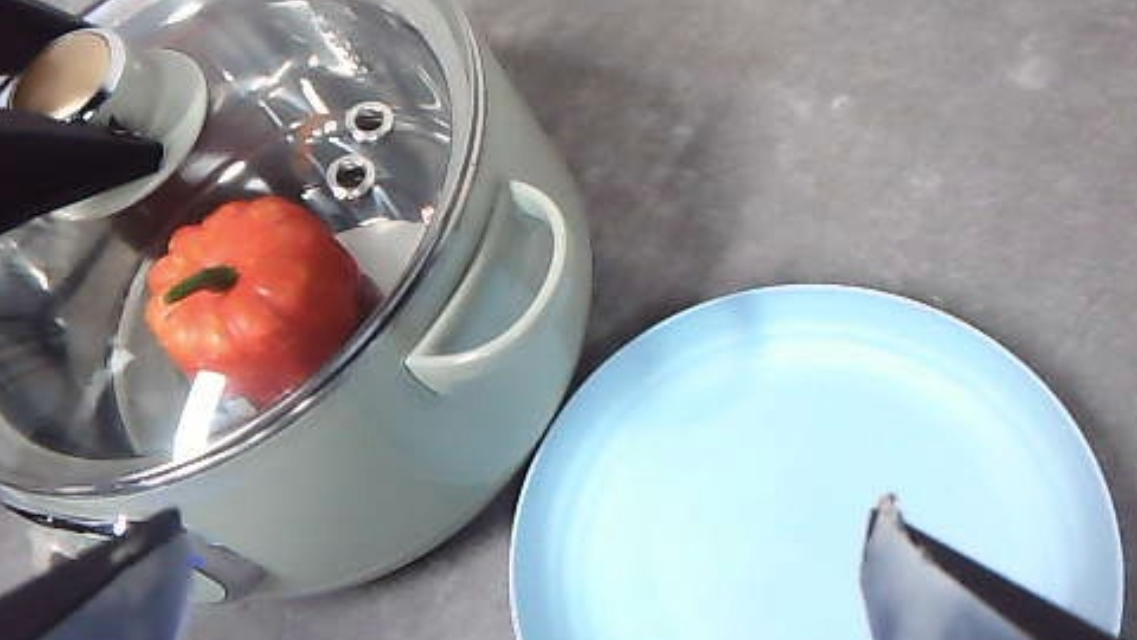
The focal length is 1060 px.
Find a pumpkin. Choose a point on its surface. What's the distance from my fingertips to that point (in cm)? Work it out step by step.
Where the fingertips would meet: pixel (527, 537), depth ≈ 13.4 cm
Pumpkin: pixel (252, 292), depth ≈ 39.4 cm
Ahead = object depth − fingertip depth = 39.4 − 13.4 = 26.0 cm
Right of the fingertips ≈ -10.2 cm
Down from the fingertips ≈ -4.0 cm
Straight-line distance = √(ahead² + right² + down²) = √(26.0² + (-10.2)² + (-4.0)²) = 28.2 cm
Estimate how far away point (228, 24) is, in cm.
45.3
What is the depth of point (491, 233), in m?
0.346
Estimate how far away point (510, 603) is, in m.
0.414
